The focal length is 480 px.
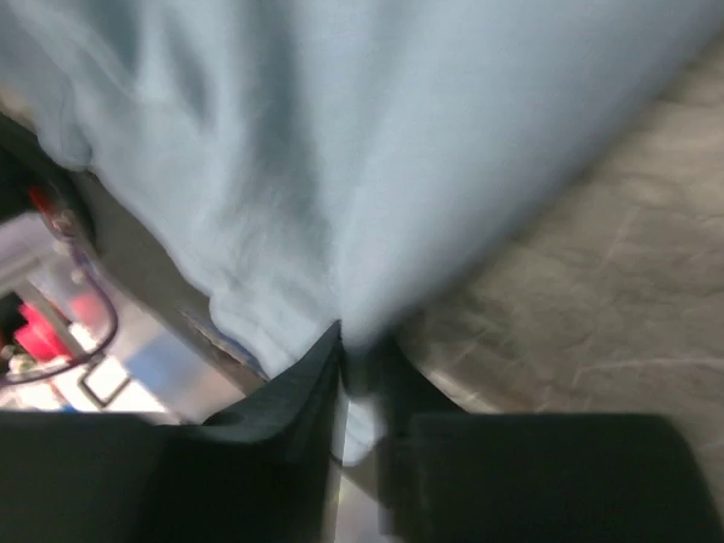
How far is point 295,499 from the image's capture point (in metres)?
0.080

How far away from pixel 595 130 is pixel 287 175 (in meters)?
0.084

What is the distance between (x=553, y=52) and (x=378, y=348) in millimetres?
99

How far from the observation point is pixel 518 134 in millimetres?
79

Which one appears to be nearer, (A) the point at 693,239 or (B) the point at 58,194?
(A) the point at 693,239

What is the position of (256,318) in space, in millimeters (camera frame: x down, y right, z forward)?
(20, -44, 202)

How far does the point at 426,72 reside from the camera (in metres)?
0.084

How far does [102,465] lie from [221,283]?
0.589 feet

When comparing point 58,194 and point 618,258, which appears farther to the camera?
point 58,194

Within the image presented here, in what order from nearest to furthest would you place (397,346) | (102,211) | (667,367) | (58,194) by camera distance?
(667,367), (397,346), (102,211), (58,194)

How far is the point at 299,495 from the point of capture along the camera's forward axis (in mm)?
84

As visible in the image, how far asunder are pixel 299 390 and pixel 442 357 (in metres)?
0.058

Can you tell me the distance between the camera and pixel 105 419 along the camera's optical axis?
0.035 m

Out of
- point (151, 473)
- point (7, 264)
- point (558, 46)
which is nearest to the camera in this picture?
point (151, 473)

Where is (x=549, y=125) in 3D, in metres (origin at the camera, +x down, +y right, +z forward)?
(-0.023, 0.030, 0.074)

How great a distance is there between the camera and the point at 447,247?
0.105 m

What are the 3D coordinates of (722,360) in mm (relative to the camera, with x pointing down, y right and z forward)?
(15, 62, 79)

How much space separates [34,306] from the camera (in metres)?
1.215

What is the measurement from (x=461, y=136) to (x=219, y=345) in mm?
233

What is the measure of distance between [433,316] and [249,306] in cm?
9.7

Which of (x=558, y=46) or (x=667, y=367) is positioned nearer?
(x=558, y=46)

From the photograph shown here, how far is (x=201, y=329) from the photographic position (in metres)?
0.291

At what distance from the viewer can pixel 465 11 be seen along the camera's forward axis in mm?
73
